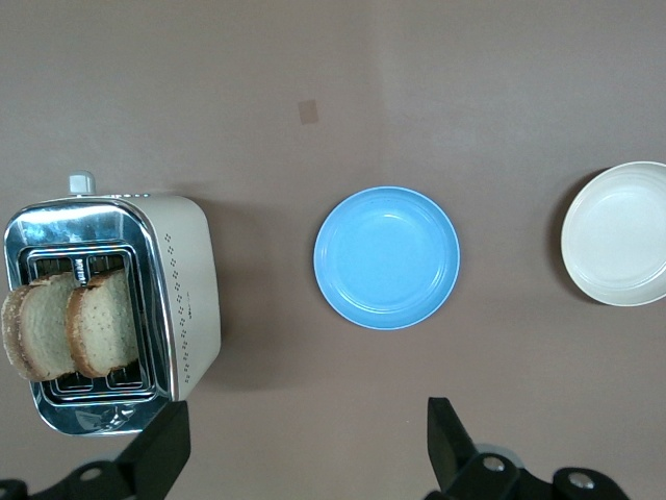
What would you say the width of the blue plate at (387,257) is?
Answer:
201mm
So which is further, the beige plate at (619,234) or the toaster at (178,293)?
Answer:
The beige plate
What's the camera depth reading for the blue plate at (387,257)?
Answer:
567mm
